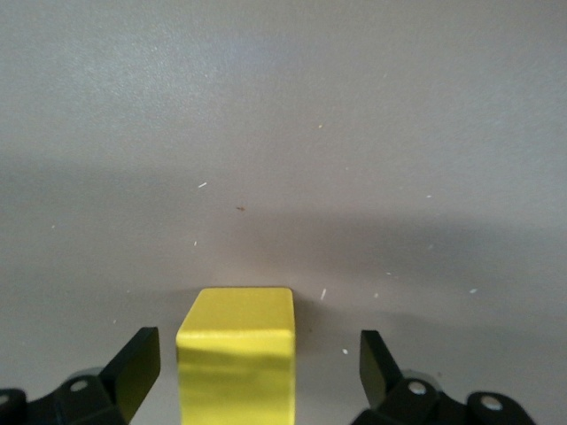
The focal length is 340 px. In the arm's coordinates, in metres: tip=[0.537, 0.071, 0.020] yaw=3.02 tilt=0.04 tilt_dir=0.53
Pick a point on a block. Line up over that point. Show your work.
Block: at (236, 355)
Going straight down, the gripper lands at: (263, 338)
Error right in the picture ~ -0.009 m
Error up in the picture ~ 0.004 m
Picture right, in the arm's axes = (cos(yaw), sin(yaw)) = (cos(3.02), sin(3.02)) = (-0.993, 0.121)
Picture up, in the arm's axes = (-sin(yaw), cos(yaw)) = (-0.121, -0.993)
Move = error right * picture right + error up * picture up = -0.009 * (-0.993, 0.121) + 0.004 * (-0.121, -0.993) = (0.008, -0.005) m
Goal = tip + move = (0.537, 0.071) + (0.008, -0.005) = (0.545, 0.066) m
Distance to move = sqrt(0.008**2 + (-0.005)**2) = 0.009 m
Lined up to begin with (within 0.02 m)? 0.009 < 0.02, so yes
